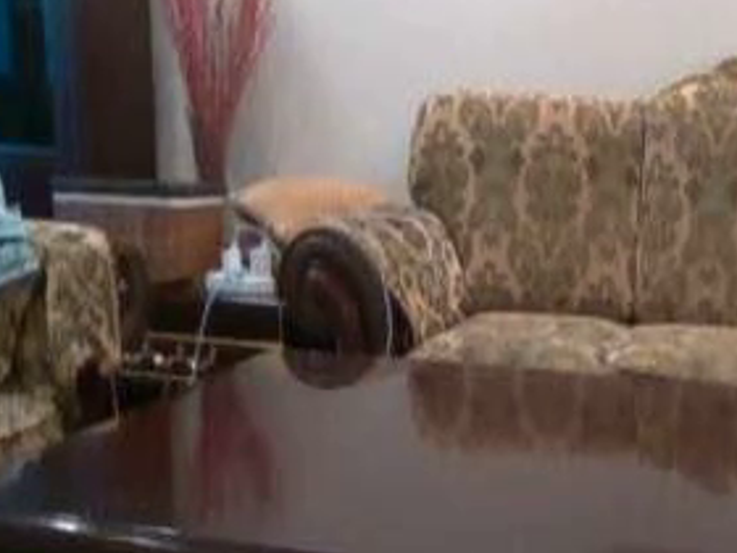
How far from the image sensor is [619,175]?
2.511 meters

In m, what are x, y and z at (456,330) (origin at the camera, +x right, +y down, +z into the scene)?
(0.248, 0.110, 2.334)

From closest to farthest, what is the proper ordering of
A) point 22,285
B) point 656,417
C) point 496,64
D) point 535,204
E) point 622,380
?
point 656,417, point 622,380, point 22,285, point 535,204, point 496,64

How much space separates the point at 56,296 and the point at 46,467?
0.727 m

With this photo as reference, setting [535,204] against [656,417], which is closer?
[656,417]

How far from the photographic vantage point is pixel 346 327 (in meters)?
2.228

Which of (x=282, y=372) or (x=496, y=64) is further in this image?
(x=496, y=64)

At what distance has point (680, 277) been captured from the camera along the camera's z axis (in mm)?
2392

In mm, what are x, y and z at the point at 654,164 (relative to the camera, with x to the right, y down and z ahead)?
(855, -255, 2475)

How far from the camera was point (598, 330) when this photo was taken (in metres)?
2.311

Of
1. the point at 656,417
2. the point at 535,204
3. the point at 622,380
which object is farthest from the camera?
the point at 535,204

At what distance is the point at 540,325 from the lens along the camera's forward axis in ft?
7.645

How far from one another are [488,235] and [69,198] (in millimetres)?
1228

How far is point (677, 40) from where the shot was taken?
2.696m

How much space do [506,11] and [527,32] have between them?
92mm

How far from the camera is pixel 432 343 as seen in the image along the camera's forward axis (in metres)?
2.192

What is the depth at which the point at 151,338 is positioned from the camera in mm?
2594

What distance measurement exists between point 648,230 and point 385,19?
1.145 metres

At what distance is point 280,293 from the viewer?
2311mm

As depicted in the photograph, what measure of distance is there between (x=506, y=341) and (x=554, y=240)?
0.517 metres

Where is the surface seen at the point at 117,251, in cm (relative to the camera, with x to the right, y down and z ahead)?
(-54.7, -3.7, 204.4)

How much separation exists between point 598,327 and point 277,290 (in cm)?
87.3
